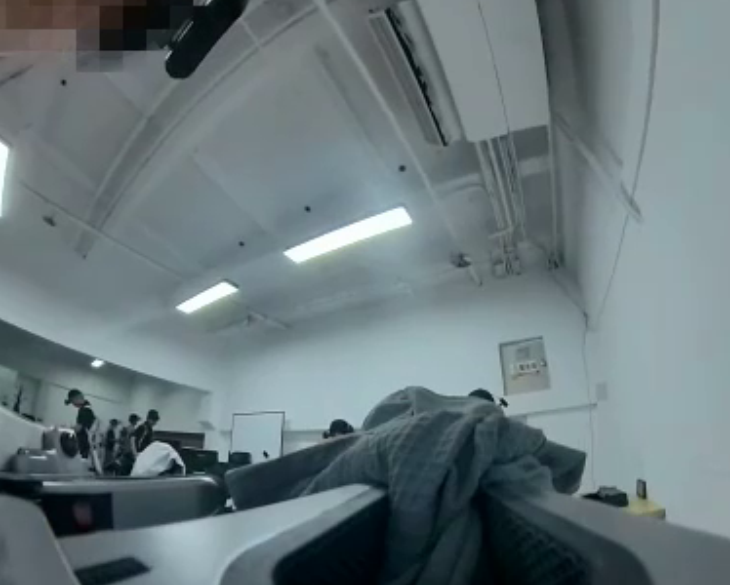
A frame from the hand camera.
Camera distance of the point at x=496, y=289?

It's about 304.7 cm away.

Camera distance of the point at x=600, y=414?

It's about 189.9 cm away.

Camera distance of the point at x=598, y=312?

It's about 190.1 cm away.

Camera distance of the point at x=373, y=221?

It's about 231.7 cm away.

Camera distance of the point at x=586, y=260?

It's about 200.5 cm away.

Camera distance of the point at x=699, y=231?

It's about 53.6 cm away.

